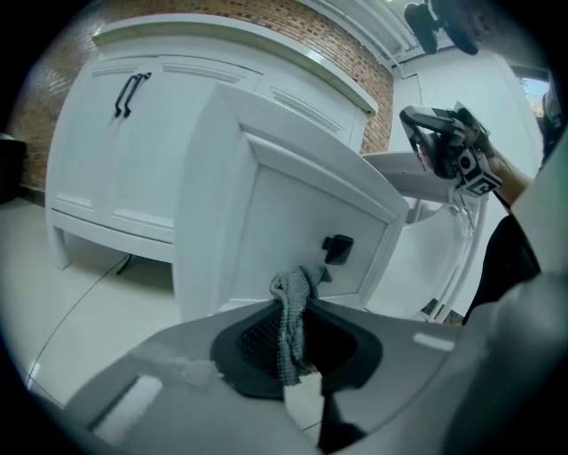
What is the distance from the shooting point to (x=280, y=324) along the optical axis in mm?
87

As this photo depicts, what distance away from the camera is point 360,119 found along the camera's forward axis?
1.088 feet

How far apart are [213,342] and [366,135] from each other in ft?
4.536

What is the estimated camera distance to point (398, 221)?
16.9 cm

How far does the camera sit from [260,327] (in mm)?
68

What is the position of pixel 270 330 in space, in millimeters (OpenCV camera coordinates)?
(-11, 66, 76)

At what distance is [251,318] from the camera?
70 mm

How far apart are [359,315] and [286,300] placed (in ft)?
0.173

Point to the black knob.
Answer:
(337, 249)

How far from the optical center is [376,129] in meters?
0.905

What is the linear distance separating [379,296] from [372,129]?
4.224 feet

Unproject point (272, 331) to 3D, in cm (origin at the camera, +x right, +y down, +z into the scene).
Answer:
(-1.0, 6.8, 7.8)

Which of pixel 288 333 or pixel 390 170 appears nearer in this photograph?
pixel 288 333

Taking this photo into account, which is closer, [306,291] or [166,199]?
[306,291]

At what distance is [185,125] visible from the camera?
0.643 feet

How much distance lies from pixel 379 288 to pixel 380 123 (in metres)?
1.412

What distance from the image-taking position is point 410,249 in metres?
0.412

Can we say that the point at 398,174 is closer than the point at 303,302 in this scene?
No
